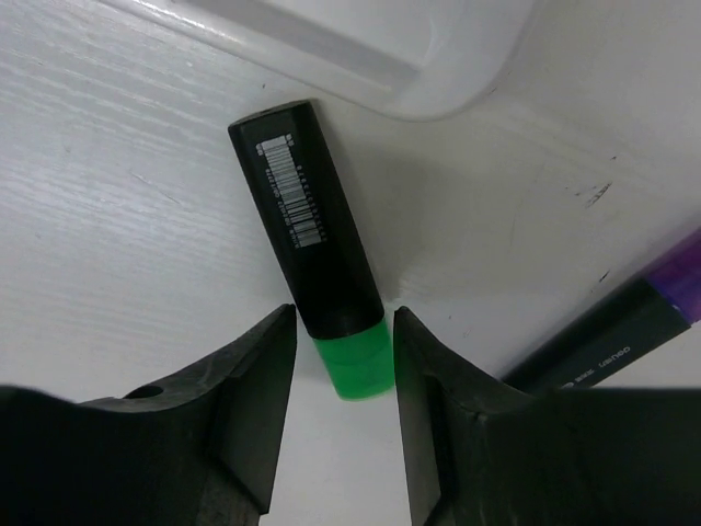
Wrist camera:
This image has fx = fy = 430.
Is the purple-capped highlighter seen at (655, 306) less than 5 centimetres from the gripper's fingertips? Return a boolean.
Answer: False
